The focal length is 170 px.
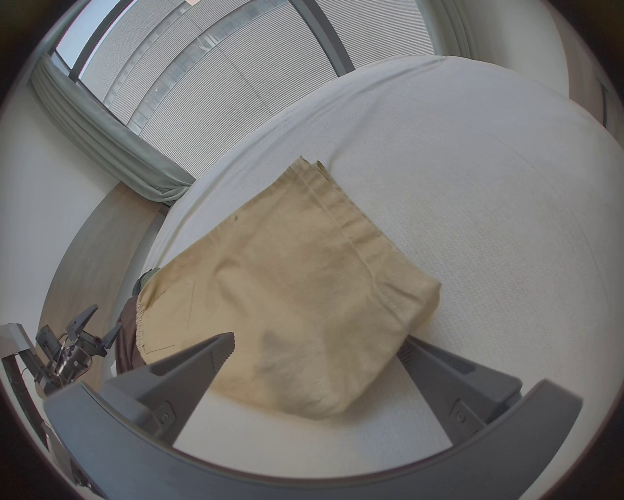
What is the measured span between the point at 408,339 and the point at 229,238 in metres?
0.238

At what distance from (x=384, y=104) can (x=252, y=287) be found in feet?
1.261

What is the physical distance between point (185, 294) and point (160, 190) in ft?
4.043

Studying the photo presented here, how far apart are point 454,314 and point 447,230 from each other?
59mm

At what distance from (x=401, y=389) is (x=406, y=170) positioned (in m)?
0.183

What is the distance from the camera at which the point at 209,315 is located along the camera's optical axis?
0.181 m

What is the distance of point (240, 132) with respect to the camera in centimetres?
96.4

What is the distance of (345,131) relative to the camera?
0.246m

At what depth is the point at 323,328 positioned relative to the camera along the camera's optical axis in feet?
0.353

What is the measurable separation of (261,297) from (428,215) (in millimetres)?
164

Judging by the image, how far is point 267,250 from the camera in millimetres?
186

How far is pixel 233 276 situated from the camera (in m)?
0.194

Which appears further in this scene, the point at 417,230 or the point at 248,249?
the point at 248,249

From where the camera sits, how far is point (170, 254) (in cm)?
45.3

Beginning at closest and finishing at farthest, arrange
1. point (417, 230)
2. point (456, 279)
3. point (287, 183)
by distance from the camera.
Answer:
1. point (456, 279)
2. point (417, 230)
3. point (287, 183)

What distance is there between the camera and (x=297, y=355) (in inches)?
4.17

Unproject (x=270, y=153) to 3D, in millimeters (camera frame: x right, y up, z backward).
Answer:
(-99, 239, -376)

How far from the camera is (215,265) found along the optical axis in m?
0.221

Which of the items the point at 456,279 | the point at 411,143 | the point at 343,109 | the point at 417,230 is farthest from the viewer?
the point at 343,109

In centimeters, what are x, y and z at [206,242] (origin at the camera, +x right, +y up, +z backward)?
(-17.7, 1.5, -25.7)

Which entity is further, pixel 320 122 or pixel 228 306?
pixel 320 122

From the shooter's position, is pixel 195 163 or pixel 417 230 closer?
pixel 417 230

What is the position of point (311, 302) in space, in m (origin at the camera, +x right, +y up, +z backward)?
(0.000, -0.042, -0.132)
